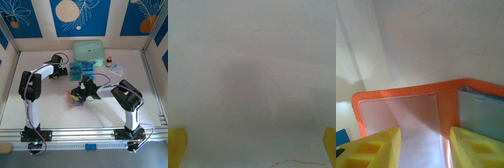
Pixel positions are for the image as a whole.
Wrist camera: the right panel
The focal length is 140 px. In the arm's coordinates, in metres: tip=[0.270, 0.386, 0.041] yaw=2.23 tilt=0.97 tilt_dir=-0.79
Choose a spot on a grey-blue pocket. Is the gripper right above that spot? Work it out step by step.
Grey-blue pocket: pixel (494, 116)
Going straight down, the gripper lands at: (427, 132)
Gap right in the picture ≈ 0.030 m
Gap up in the picture ≈ 0.030 m
Picture right, in the arm's axes = (cos(yaw), sin(yaw)) = (cos(2.23), sin(2.23)) = (-0.612, 0.790)
Picture up, in the arm's axes = (-sin(yaw), cos(yaw)) = (-0.790, -0.612)
Move = gap right * picture right + gap up * picture up = 0.030 * (-0.612, 0.790) + 0.030 * (-0.790, -0.612) = (-0.042, 0.005) m
Target = tip + move = (0.270, 0.386) + (-0.042, 0.005) = (0.228, 0.391) m
Distance to move = sqrt((-0.042)^2 + 0.005^2) = 0.042 m
Lined up (within 0.02 m)? 0.042 >= 0.02, so no
